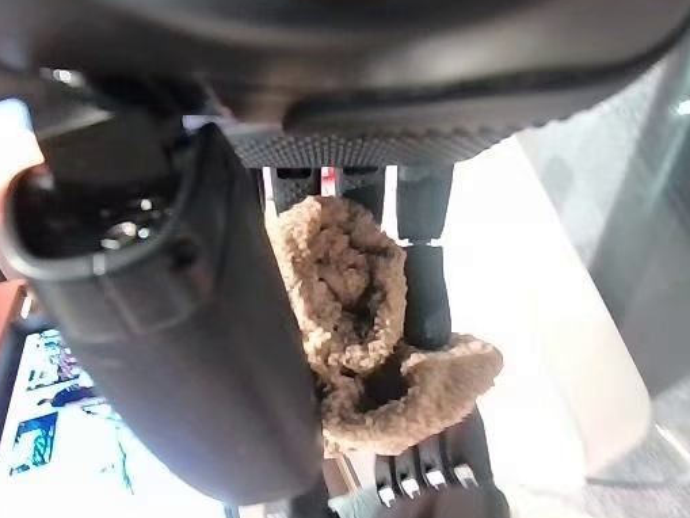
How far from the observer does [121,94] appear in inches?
1.89

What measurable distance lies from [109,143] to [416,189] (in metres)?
0.09

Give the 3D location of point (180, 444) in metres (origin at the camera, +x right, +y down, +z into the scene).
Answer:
(-0.028, 0.031, 0.065)

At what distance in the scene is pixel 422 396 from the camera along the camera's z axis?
9.6 cm

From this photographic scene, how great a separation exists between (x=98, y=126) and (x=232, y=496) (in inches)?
2.83

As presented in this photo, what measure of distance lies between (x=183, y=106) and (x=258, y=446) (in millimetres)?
58

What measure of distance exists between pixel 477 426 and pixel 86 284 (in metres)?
0.14

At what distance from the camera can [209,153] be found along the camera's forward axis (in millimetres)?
54

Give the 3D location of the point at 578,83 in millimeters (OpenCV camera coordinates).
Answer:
(31, -23, 57)

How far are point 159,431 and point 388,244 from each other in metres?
0.07

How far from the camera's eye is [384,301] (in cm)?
10.2

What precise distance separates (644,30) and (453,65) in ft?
0.08

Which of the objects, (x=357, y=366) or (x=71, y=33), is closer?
(x=71, y=33)

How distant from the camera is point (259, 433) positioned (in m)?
0.07

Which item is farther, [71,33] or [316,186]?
[316,186]

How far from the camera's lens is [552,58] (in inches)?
2.14

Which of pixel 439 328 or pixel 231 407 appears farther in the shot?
pixel 439 328

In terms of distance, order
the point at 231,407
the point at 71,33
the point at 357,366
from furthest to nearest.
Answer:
the point at 357,366 → the point at 231,407 → the point at 71,33

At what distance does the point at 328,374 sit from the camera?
0.310ft

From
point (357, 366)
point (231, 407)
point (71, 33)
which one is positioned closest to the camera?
point (71, 33)

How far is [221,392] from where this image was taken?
2.38 inches

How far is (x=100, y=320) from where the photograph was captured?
48 millimetres

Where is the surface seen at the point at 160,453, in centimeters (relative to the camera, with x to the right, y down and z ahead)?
(-3.2, 3.4, 6.7)
